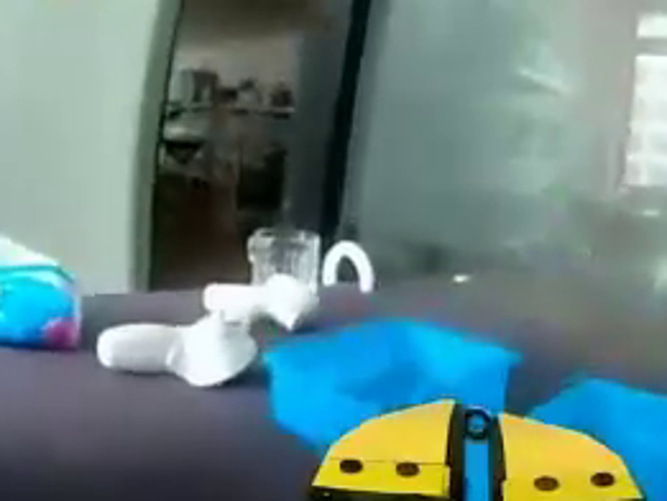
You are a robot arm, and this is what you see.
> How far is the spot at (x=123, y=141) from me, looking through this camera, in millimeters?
It's 1553 mm away.
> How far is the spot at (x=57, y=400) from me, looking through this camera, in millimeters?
It's 357 mm away.
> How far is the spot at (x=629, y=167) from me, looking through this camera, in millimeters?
It's 516 mm away.
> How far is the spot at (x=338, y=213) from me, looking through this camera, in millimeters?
It's 864 mm away.
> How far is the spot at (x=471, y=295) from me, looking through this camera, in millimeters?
It's 702 mm away.
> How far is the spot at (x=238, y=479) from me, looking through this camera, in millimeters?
It's 310 mm away.
